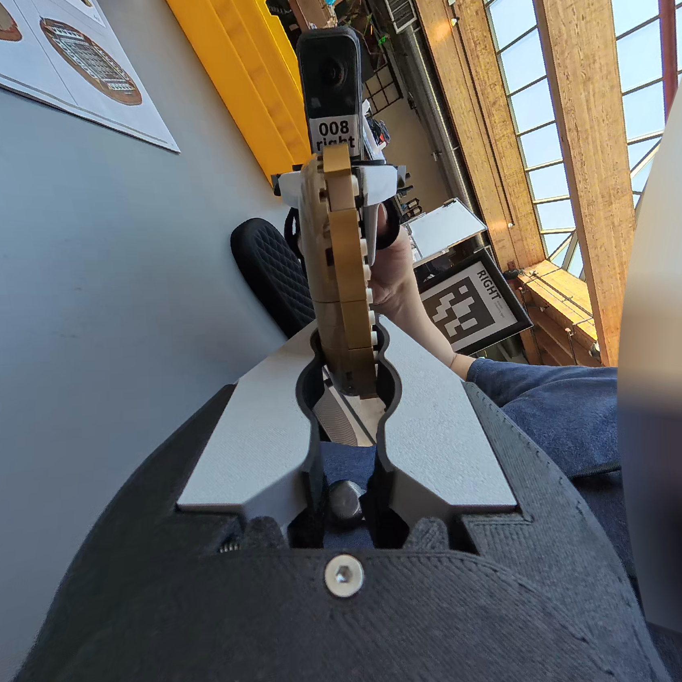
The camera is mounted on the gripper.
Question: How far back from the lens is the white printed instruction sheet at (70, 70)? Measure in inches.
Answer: 9.1 in

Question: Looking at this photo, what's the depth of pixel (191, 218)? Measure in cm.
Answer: 29.2 cm

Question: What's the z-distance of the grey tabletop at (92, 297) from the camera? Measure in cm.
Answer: 17.8 cm

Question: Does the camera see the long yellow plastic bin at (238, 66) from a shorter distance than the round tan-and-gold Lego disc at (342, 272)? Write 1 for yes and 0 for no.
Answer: 0

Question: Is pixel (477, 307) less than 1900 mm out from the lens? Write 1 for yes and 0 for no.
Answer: 1

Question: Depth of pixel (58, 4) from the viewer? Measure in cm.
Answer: 24.9 cm

